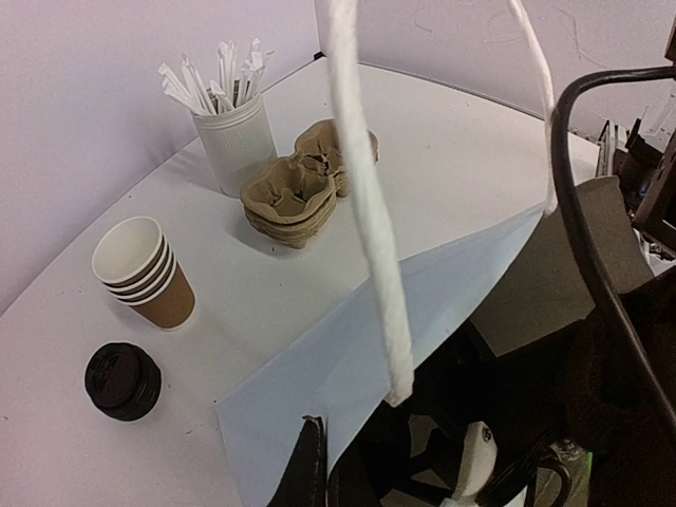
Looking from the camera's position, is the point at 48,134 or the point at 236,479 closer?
the point at 236,479

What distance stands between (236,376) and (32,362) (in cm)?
34.7

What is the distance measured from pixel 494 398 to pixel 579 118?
0.73m

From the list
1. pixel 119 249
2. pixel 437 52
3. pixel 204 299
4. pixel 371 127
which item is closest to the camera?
pixel 119 249

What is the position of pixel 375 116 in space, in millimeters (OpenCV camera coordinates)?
(90, -248, 648)

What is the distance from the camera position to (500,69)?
0.64 meters

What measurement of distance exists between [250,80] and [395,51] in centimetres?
51.0

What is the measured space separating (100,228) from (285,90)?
49.2 cm

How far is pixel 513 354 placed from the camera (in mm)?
144

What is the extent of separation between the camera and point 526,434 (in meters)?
0.12

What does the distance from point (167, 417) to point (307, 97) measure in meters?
0.65

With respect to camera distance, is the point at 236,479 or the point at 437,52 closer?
the point at 236,479

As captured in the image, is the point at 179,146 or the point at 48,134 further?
the point at 179,146

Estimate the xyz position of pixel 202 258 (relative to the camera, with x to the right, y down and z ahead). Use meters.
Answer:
(-0.175, 0.015, 0.482)

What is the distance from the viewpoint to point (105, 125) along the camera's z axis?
20.75 inches

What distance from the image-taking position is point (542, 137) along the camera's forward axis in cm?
57.5

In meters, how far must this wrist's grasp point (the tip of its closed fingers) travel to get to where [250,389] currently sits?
0.29

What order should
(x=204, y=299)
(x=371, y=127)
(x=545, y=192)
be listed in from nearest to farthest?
(x=204, y=299), (x=545, y=192), (x=371, y=127)

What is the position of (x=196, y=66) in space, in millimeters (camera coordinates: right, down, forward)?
(-263, -364, 627)

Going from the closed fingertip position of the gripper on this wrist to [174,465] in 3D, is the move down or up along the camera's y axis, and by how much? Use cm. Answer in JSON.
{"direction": "down", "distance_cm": 18.0}

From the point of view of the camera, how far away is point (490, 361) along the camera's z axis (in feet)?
0.51

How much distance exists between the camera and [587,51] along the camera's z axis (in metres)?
0.49

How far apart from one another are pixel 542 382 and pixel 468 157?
1.643ft

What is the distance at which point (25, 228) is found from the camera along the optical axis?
0.47 meters

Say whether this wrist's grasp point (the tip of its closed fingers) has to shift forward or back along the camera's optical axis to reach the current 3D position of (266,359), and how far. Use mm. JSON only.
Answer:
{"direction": "forward", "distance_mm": 289}

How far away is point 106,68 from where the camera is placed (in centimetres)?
47.8

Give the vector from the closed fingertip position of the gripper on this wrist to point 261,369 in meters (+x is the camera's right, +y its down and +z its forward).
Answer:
(-0.072, 0.079, 0.279)
